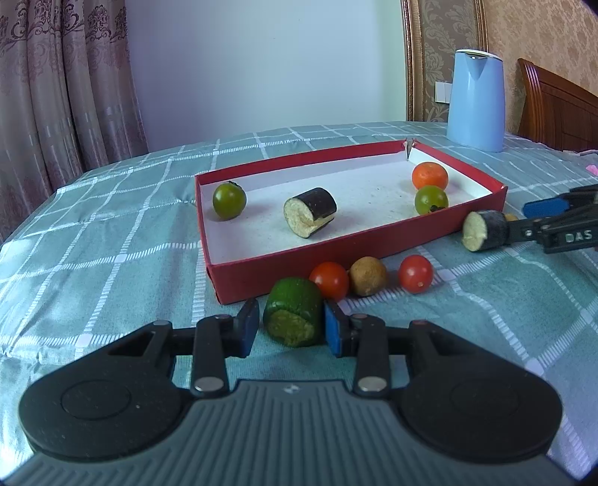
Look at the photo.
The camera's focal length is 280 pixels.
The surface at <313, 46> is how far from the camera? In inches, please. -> 38 in
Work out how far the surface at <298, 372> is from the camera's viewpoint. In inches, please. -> 5 in
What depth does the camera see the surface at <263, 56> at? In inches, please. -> 39 in
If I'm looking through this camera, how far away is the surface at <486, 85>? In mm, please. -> 424 mm
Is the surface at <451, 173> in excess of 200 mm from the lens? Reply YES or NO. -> YES
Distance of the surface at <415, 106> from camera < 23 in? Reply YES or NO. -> NO
